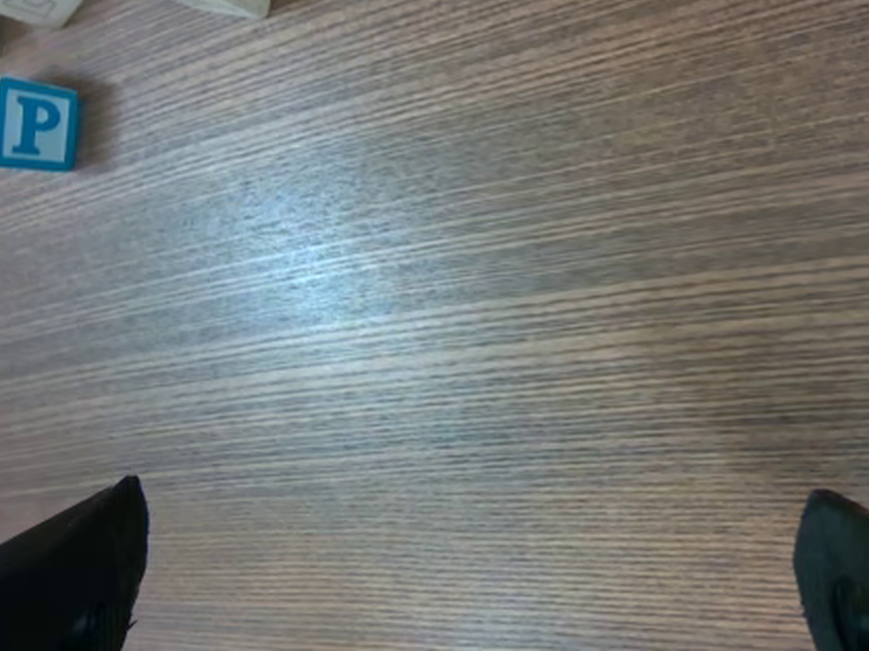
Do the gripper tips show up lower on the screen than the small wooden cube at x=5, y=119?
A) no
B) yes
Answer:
B
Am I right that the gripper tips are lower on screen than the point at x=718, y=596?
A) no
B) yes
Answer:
A
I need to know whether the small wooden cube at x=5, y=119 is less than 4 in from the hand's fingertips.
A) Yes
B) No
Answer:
B
